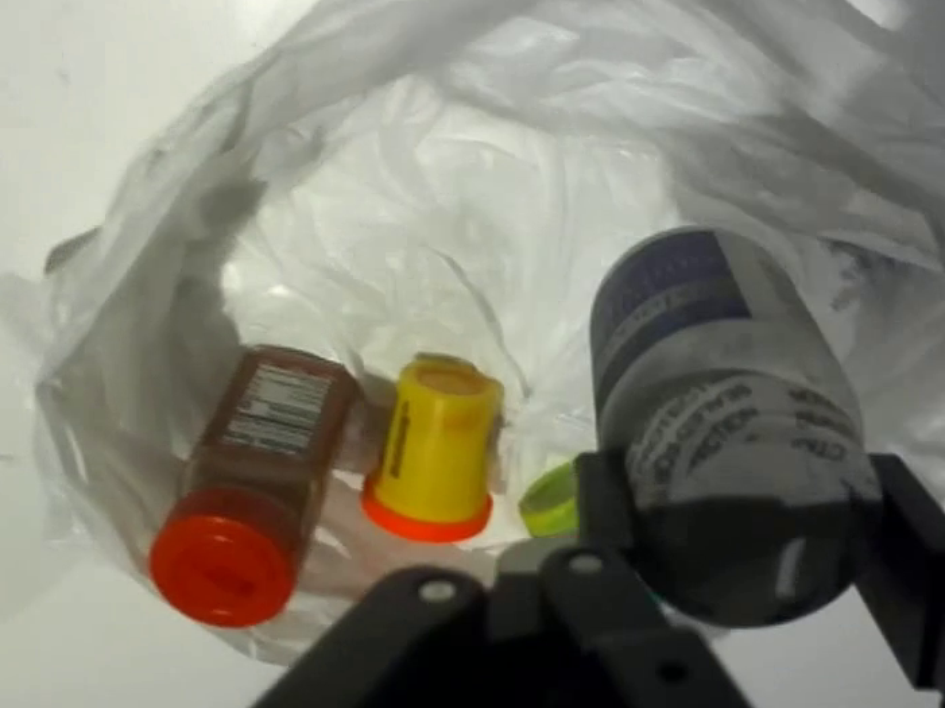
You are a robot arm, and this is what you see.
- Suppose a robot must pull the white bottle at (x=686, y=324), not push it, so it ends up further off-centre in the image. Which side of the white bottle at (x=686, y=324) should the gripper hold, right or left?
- right
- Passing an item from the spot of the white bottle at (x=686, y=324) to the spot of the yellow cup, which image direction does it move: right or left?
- left
